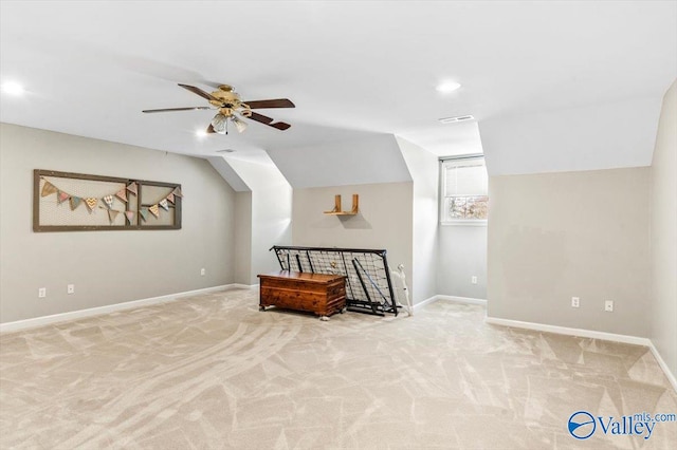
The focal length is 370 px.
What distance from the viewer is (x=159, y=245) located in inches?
253

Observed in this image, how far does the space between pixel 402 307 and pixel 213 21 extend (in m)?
4.64

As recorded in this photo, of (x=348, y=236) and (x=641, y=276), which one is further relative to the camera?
(x=348, y=236)

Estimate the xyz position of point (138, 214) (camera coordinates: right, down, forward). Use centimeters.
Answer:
(-329, -16, 611)

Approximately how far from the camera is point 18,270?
478cm

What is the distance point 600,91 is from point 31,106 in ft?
18.9

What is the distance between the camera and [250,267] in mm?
7641

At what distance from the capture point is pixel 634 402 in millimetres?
2873

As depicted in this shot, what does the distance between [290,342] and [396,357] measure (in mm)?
1217

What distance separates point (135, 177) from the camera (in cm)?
608

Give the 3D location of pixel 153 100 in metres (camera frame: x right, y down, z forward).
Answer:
(-1.90, -1.28, 3.84)

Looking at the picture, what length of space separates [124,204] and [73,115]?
1.85 metres

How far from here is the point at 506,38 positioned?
8.13 ft

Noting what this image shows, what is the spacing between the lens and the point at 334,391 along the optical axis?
3.02m

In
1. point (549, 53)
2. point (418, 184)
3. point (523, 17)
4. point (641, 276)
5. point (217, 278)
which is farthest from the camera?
point (217, 278)

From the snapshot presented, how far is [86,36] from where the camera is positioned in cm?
252

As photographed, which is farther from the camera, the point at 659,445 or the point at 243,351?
the point at 243,351

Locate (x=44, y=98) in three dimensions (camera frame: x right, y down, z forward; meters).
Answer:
(-2.98, -1.28, 3.79)

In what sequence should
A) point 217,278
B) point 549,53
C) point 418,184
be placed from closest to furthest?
point 549,53 < point 418,184 < point 217,278

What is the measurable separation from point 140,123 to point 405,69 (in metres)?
3.48

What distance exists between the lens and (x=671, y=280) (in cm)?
329

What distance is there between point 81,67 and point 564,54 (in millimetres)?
3716

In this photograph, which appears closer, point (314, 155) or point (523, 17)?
point (523, 17)
